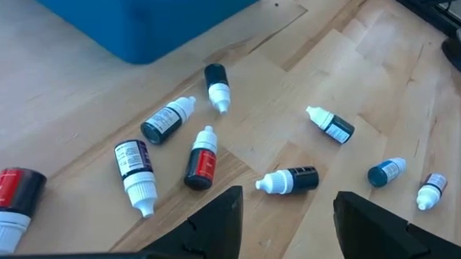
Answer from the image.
Input: Would a leftward swipe starting at the bottle at (163, 123), as seen by the camera, head toward the white cap at (276, 184)?
Output: no
Input: A robot computes the horizontal offset from the white cap at (276, 184) to the bottle at (163, 123) in image pixels, with x increasing rightward. Is that offset negative or positive?
Output: negative
Input: If the photo is cropped starting at the lower edge, would the bottle at (163, 123) be removed before the white cap at (276, 184)?
Output: no
